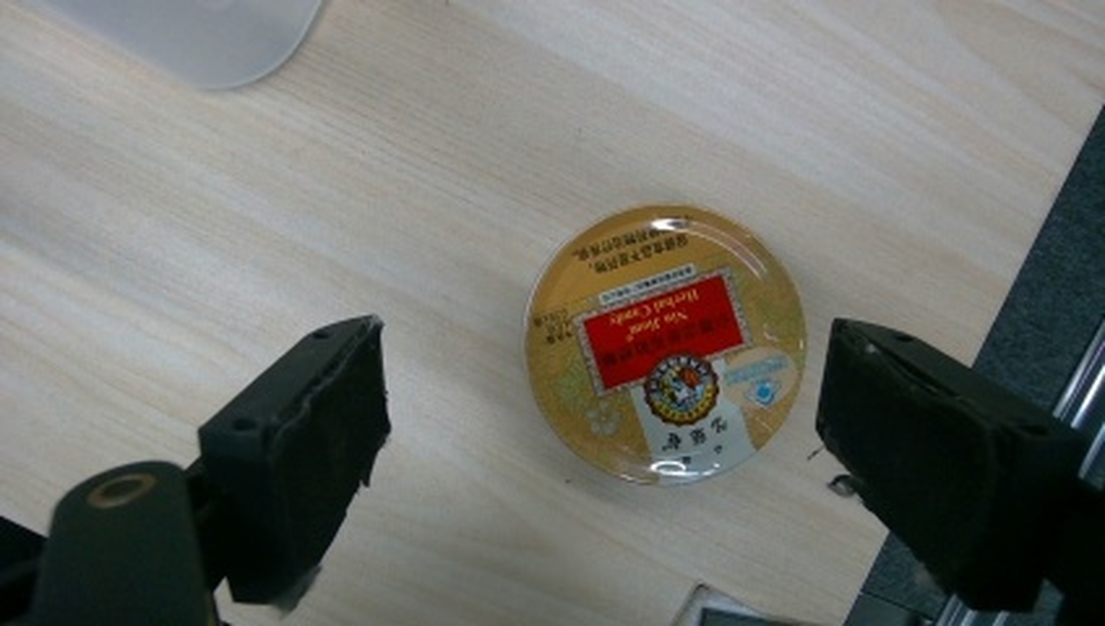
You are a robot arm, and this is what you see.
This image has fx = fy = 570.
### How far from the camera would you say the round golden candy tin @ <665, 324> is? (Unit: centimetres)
14.1 cm.

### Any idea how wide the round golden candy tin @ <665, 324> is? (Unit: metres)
0.070 m.

